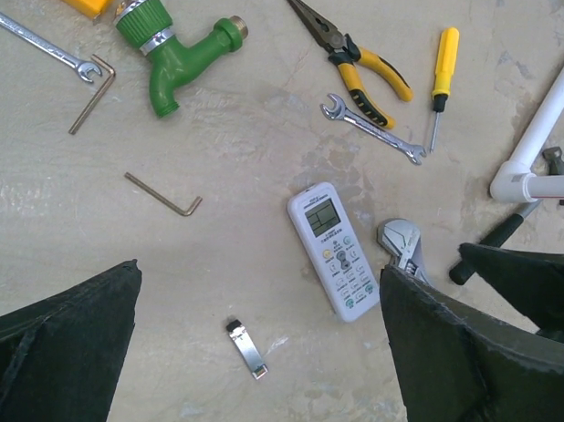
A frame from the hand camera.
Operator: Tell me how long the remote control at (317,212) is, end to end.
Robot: 13.1 cm
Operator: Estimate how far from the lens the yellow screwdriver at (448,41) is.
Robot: 43.4 cm
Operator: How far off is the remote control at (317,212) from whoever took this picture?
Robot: 35.8 cm
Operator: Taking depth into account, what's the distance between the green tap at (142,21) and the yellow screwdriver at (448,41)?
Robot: 32.8 cm
